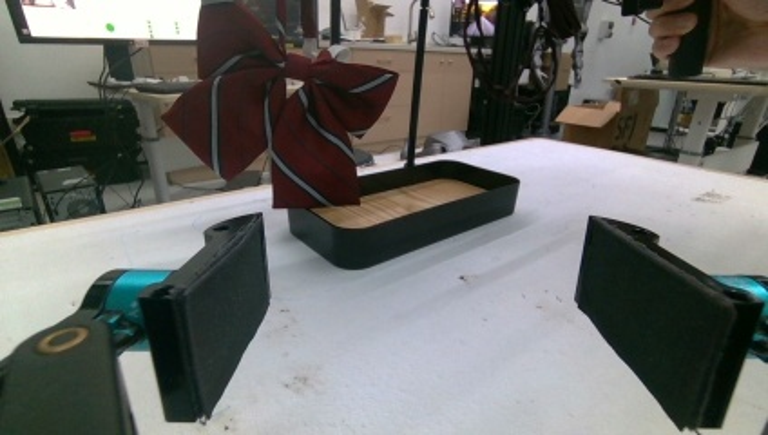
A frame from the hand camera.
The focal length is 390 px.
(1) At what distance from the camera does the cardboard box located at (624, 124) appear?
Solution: 213 cm
